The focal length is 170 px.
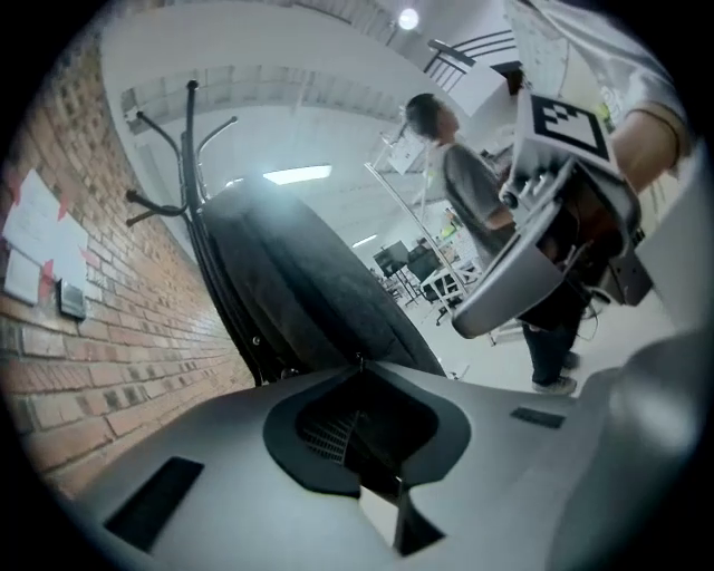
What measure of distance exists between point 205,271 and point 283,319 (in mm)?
192

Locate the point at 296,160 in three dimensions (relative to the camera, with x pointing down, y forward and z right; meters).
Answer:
(-1.463, 1.684, -0.744)

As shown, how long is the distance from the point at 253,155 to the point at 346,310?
2044 millimetres

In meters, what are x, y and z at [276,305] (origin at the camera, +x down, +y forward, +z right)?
(0.018, 0.121, -0.063)

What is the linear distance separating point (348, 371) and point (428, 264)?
2763 mm

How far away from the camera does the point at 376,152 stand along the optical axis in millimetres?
2323

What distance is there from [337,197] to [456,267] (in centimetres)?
243.8

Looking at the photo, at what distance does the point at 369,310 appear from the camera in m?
0.130

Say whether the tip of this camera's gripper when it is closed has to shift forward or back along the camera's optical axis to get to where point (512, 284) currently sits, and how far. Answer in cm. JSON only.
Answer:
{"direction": "back", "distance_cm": 2.7}

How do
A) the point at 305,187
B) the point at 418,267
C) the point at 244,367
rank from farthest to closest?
the point at 418,267
the point at 305,187
the point at 244,367

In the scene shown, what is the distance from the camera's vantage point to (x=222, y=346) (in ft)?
3.868

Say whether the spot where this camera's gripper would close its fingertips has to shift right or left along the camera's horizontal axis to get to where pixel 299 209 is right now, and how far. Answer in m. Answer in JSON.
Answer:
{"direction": "left", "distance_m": 0.064}

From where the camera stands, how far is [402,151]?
107.7 centimetres

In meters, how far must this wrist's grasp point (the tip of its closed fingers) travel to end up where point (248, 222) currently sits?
0.153

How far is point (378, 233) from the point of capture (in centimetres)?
470.3

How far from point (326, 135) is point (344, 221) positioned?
2.294m

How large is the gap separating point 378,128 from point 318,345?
9.264ft

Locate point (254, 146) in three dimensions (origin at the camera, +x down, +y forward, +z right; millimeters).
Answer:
(-1322, 1216, -1007)

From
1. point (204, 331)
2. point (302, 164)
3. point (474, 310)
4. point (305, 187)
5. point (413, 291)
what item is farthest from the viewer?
point (413, 291)

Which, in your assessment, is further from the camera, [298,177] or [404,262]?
[404,262]

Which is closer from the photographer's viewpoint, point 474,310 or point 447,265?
point 474,310

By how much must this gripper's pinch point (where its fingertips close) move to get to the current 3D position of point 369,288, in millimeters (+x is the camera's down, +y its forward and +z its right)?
(-48, 36, 2)

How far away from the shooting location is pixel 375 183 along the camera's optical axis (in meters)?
3.163

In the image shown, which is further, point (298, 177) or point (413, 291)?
point (413, 291)

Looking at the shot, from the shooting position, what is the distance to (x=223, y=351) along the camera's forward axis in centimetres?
112.3

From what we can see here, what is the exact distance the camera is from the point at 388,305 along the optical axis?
15.2 centimetres

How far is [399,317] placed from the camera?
0.498 ft
